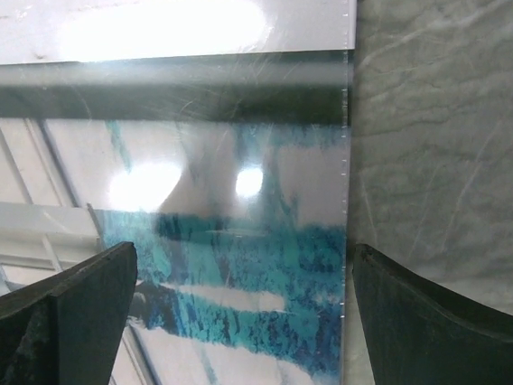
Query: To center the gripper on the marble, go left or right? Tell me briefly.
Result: For the marble, it's right.
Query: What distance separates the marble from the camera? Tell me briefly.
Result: I'd say 5.2in.
